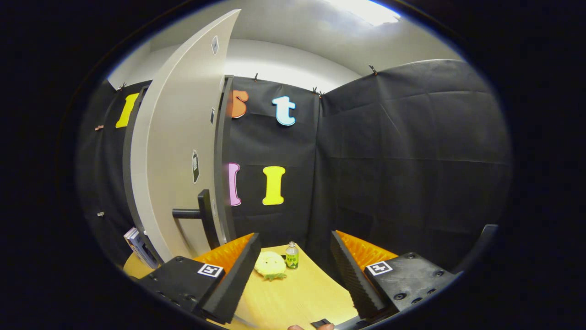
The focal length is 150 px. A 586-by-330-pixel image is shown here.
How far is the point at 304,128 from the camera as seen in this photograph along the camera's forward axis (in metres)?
1.13

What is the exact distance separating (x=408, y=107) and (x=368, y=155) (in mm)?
391

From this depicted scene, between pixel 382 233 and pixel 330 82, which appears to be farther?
pixel 330 82

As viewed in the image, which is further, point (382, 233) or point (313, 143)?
point (313, 143)

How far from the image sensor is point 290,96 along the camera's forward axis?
1.08m

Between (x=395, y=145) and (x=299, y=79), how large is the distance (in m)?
1.03

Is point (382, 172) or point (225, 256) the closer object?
point (225, 256)

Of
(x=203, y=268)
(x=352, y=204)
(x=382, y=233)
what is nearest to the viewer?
(x=203, y=268)

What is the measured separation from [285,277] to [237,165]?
793 mm

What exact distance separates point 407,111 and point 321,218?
38.70 inches

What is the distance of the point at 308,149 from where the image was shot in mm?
1145

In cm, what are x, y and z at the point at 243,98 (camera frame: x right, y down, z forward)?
(-38.0, -59.2, 91.0)

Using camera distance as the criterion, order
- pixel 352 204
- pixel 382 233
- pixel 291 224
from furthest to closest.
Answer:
pixel 291 224 → pixel 352 204 → pixel 382 233

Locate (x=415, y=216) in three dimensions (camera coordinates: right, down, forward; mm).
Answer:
(548, 240, 507)

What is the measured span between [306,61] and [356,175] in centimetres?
134.7

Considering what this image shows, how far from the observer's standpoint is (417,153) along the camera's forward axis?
0.53m

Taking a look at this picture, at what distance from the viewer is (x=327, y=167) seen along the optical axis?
1.06 meters

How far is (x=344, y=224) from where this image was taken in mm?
872

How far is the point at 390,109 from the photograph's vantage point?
63.2 cm

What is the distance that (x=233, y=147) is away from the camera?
909 millimetres

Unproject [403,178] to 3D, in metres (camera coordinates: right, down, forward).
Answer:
(0.509, 0.038, 0.587)

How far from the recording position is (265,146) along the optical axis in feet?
3.29

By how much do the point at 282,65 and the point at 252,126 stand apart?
0.75 meters
